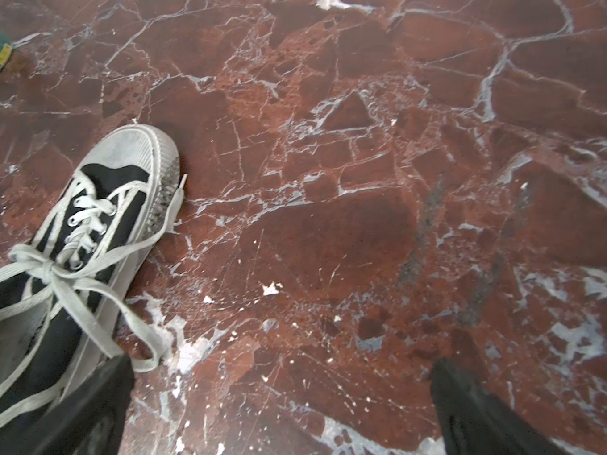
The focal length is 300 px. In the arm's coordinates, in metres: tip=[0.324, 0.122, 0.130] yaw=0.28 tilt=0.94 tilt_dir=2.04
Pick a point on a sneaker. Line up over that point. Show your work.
Sneaker: at (21, 371)
Spot straight below the gripper: (318, 360)
Error right in the image ~ -0.170 m
Error up in the image ~ -0.003 m
Image right, in the arm's axes = (cos(yaw), sin(yaw)) = (cos(0.28), sin(0.28)) = (0.961, 0.276)
Image up, in the arm's axes = (-sin(yaw), cos(yaw)) = (-0.276, 0.961)
Move = error right * image right + error up * image up = -0.170 * (0.961, 0.276) + (-0.003) * (-0.276, 0.961) = (-0.163, -0.050) m
Target = tip + move = (0.324, 0.122) + (-0.163, -0.050) = (0.161, 0.072) m
Distance to move = sqrt((-0.163)**2 + (-0.050)**2) = 0.170 m
Lined up before moving (within 0.02 m)? 0.170 >= 0.02, so no
